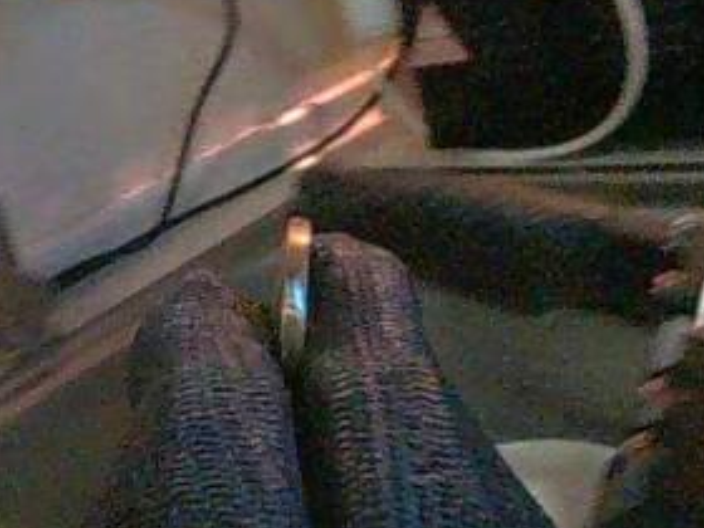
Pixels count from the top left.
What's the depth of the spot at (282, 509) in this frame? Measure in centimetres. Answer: 6.6 centimeters.
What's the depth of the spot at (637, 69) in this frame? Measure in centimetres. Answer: 54.6 centimeters.
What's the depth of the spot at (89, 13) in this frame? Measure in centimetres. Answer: 63.8 centimeters.
